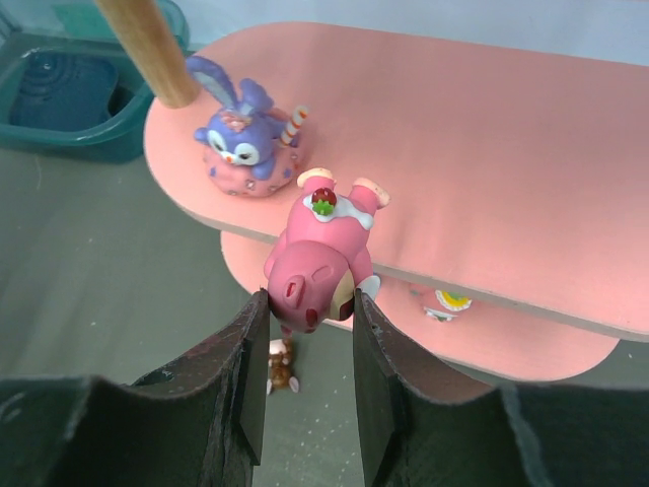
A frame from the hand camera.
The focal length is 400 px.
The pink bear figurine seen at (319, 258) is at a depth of 0.140 m.
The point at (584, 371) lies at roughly 0.332 m from the camera.
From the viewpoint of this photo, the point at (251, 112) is 0.188 m away.
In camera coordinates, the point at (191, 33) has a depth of 0.613 m.
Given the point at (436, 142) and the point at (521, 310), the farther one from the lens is the point at (436, 142).
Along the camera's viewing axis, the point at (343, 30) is 0.296 m out.
